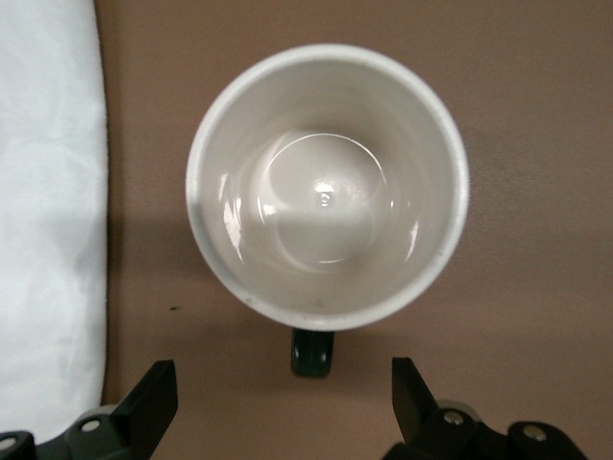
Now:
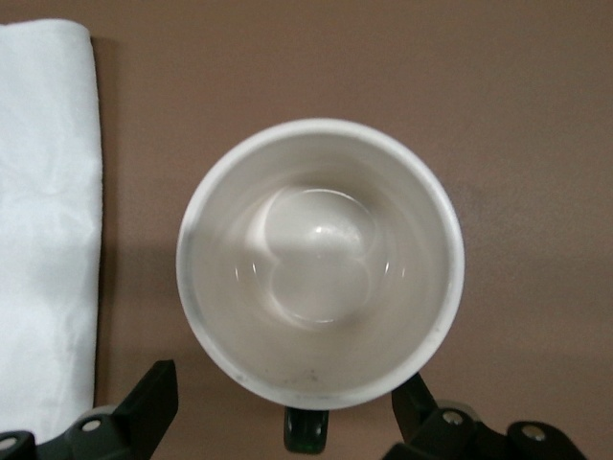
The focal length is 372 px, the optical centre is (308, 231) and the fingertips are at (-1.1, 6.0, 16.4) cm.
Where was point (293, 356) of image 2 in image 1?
[299, 290]
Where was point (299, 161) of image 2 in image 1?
[305, 97]
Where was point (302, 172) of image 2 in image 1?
[307, 111]
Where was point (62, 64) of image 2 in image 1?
[60, 2]
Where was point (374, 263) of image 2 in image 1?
[377, 207]
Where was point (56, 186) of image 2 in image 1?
[60, 130]
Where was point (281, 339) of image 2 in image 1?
[287, 278]
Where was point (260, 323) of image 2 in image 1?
[266, 263]
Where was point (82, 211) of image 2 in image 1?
[88, 155]
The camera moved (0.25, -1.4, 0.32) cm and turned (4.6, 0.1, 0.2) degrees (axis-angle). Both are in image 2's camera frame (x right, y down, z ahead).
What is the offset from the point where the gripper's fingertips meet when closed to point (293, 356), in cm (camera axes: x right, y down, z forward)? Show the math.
Match in image 1: (299, 290)
Lens distortion: small
Without the rotation = (299, 290) rotated by (-4.6, -0.1, -0.2) degrees = (298, 321)
Shift in y = 321 - 356 = -35 px
Pixels from centre = 321 - 231 = 90 px
Depth = (focal length * move down - pixels from centre * move ahead) / shift = (372 * (-1.4) - 90 * 0.32) / (-35) = (-520.8 - 28.8) / (-35) = -549.6 / (-35) = 15.7 cm
Right of the camera = (x - centre x) * depth / focal length = (293 - 308) * 15.7 / 372 = -0.6 cm
Down from the camera = (y - centre y) * depth / focal length = (356 - 231) * 15.7 / 372 = 5.3 cm
From the fingertips = (right, down, depth) - fingertips = (-0.6, 5.3, 15.7) - (-1.1, 6.0, 16.4) = (0.5, -0.7, -0.7) cm
Would closing now pinch that exact spot? yes
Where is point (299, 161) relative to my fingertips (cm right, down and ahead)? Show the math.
Match in image 1: (305, 97)
Lens distortion: small
Without the rotation = (305, 97) rotated by (-4.6, -0.1, -0.2) degrees = (304, 130)
Shift in y = 130 - 161 = -31 px
Pixels from centre = 130 - 231 = -101 px
Depth = (focal length * move down - pixels from centre * move ahead) / shift = (372 * (-1.4) - (-101) * 0.32) / (-31) = (-520.8 - (-32.32)) / (-31) = -488.48 / (-31) = 15.8 cm
Right of the camera = (x - centre x) * depth / focal length = (299 - 308) * 15.8 / 372 = -0.4 cm
Down from the camera = (y - centre y) * depth / focal length = (161 - 231) * 15.8 / 372 = -3.0 cm
From the fingertips = (right, down, depth) - fingertips = (-0.4, -3.0, 15.8) - (-1.1, 6.0, 16.4) = (0.7, -9.0, -0.6) cm
Would closing now pinch that exact spot? no
